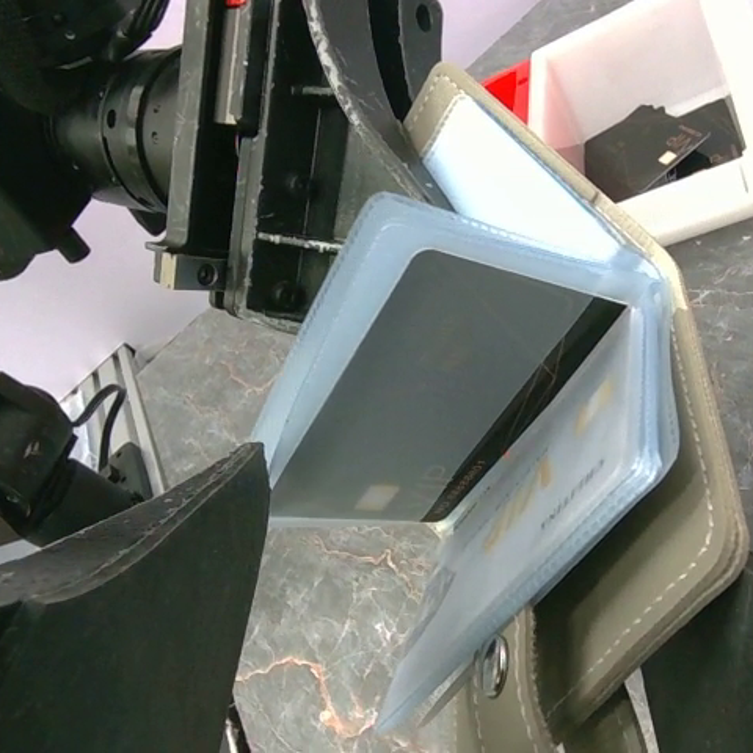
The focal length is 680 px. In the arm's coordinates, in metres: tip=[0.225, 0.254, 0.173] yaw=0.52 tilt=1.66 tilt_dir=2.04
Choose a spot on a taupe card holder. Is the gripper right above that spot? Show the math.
Taupe card holder: pixel (661, 565)
Spot straight below the gripper: (436, 454)
Offset right in the image ≈ 0.043 m
Offset up in the image ≈ -0.045 m
Image right, in the arm's axes = (cos(yaw), sin(yaw)) = (cos(0.52), sin(0.52)) = (0.868, 0.497)
Image up, in the arm's axes = (-sin(yaw), cos(yaw)) = (-0.497, 0.868)
Move = offset right * image right + offset up * image up = 0.043 * (0.868, 0.497) + (-0.045) * (-0.497, 0.868) = (0.060, -0.018) m
Goal = tip + move = (0.225, 0.254) + (0.060, -0.018) = (0.285, 0.236) m
Distance to move = sqrt(0.060^2 + (-0.018)^2) = 0.063 m
Lined up (within 0.02 m)? 0.063 >= 0.02, so no
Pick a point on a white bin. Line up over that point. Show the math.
White bin: pixel (634, 61)
Spot straight below the gripper: (436, 454)
Offset right in the image ≈ 0.087 m
Offset up in the image ≈ 0.379 m
Image right, in the arm's axes = (cos(yaw), sin(yaw)) = (cos(0.52), sin(0.52)) = (0.868, 0.497)
Image up, in the arm's axes = (-sin(yaw), cos(yaw)) = (-0.497, 0.868)
Move = offset right * image right + offset up * image up = 0.087 * (0.868, 0.497) + 0.379 * (-0.497, 0.868) = (-0.113, 0.372) m
Goal = tip + move = (0.225, 0.254) + (-0.113, 0.372) = (0.112, 0.626) m
Distance to move = sqrt((-0.113)^2 + 0.372^2) = 0.389 m
Lined up to begin with (within 0.02 m)? 0.389 >= 0.02, so no
